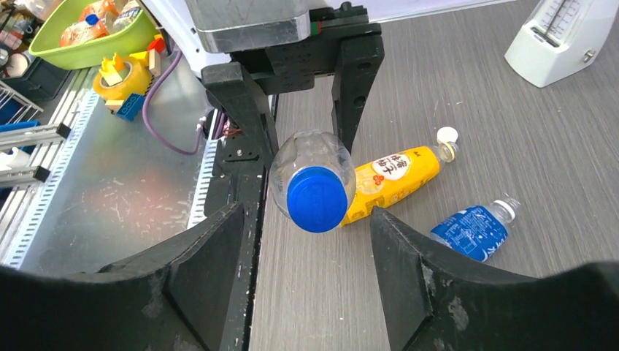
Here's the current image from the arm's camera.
Query: Turn this photo 90° to the right: does the white cap at [447, 133] end up above or below the blue cap at [317, 199]?
Result: below
Query: To stretch a string straight from the camera to one object, which needs the longer string, the white cap at [447, 133] or the blue cap at [317, 199]?
Result: the white cap
